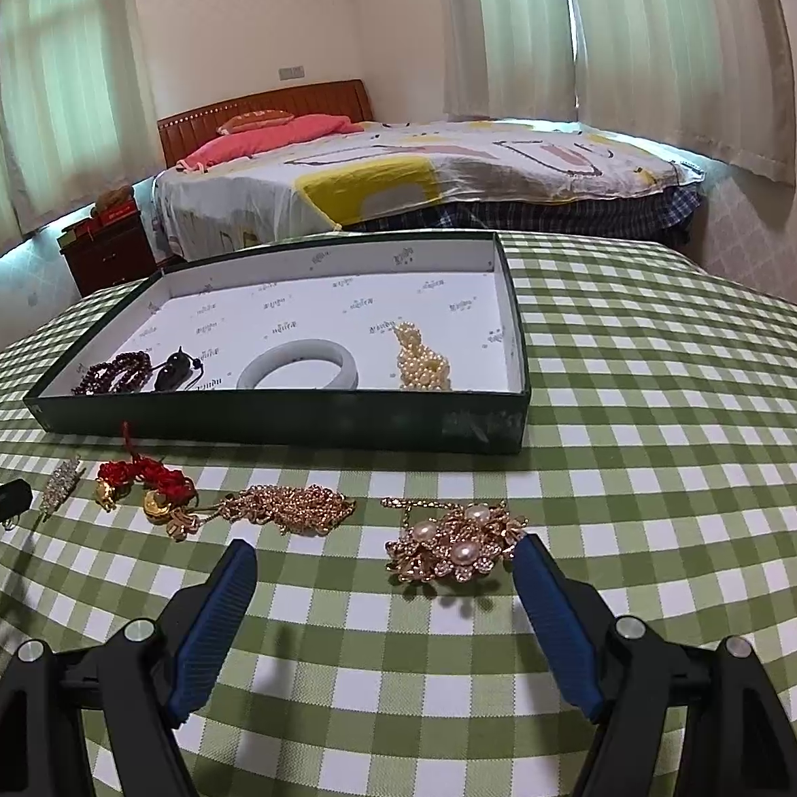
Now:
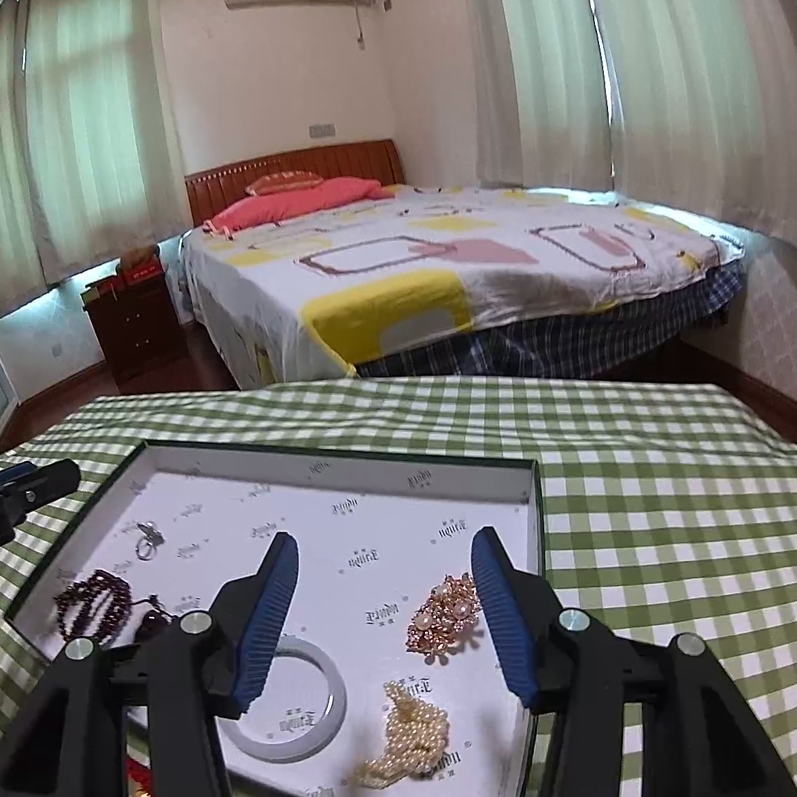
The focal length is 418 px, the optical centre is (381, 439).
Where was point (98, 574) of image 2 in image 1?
[119, 358]
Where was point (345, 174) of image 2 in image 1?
[315, 112]
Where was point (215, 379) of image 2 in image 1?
hidden
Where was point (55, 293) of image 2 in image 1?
[30, 243]
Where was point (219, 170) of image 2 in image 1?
[190, 113]
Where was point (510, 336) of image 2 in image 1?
[475, 214]
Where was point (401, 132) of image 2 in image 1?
[369, 74]
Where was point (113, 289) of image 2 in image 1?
[89, 231]
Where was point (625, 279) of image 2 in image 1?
[581, 180]
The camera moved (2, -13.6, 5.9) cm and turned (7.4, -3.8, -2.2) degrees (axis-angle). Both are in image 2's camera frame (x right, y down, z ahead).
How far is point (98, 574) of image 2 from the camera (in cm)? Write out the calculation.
Match in image 1: (119, 358)
Lens distortion: too large to triangulate
Depth by eye: about 24.6 cm
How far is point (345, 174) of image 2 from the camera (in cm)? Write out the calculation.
Match in image 1: (315, 112)
Lens distortion: too large to triangulate
Depth by eye: about 226.0 cm
